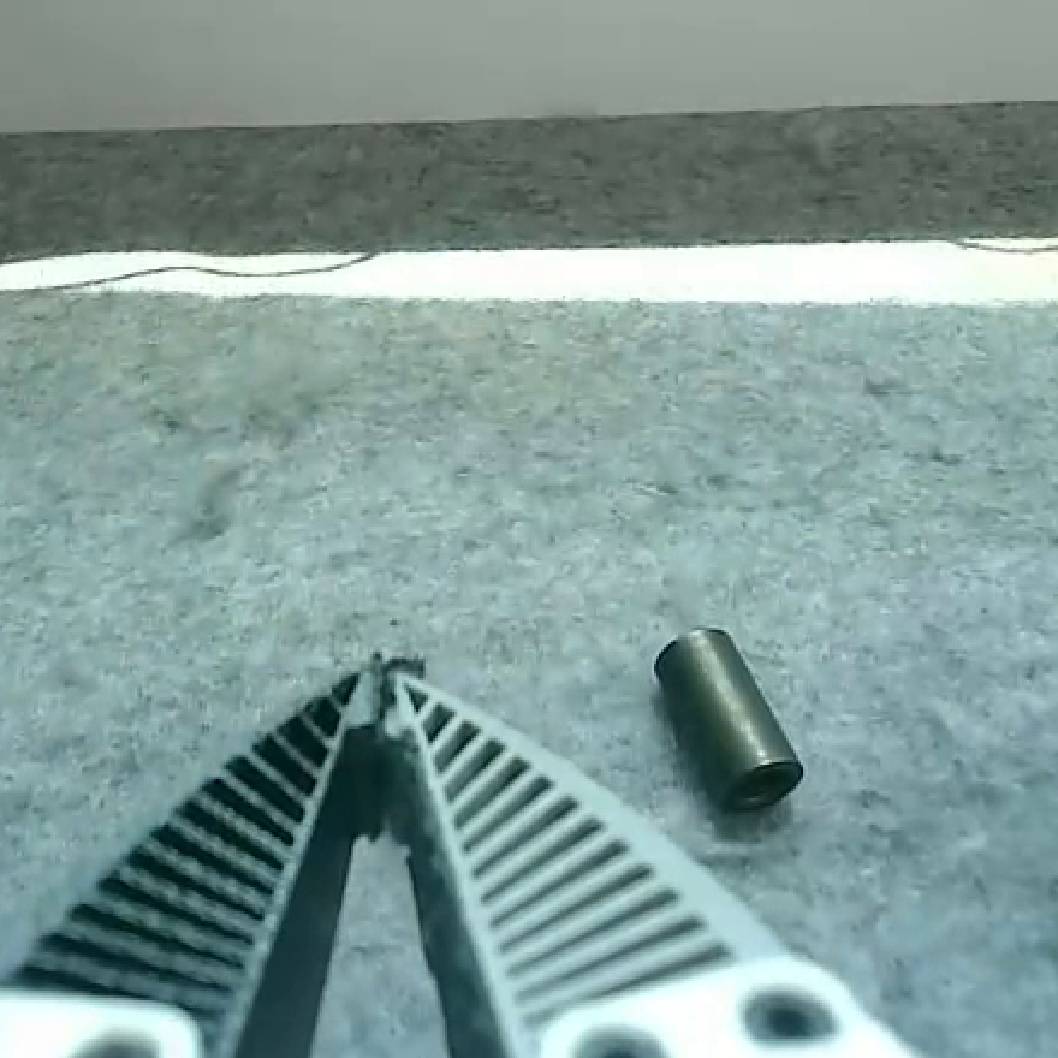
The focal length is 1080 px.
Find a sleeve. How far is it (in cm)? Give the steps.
Position in the image: (732, 717)
Opposite edges: (675, 641), (767, 807)
Apparent span = sqrt((767 - 675)^2 + (807 - 641)^2) = 190 px
Real span ≈ 3.8 cm
Distance from the camera = focal length * real span / apparent span = 1080 * 3.8 / 190 = 21.6 cm
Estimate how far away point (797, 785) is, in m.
0.221
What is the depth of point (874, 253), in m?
0.357
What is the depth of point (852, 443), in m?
0.293
